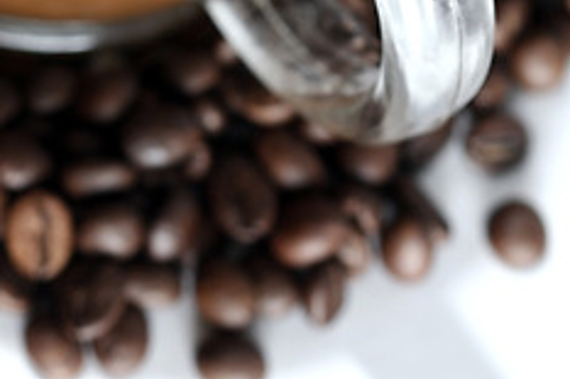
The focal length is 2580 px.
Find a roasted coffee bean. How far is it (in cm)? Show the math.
Pixel: (243, 199)
Edge pixels: (231, 155), (253, 243)
Span in the image = sqrt((253 - 231)^2 + (243 - 155)^2) = 91 px
Physical span: about 1.1 cm
Distance = focal length * physical span / span in the image = 2580 * 1.1 / 91 = 31.2 cm
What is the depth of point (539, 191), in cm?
33.7
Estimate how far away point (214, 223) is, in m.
0.329
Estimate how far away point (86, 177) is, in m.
0.323
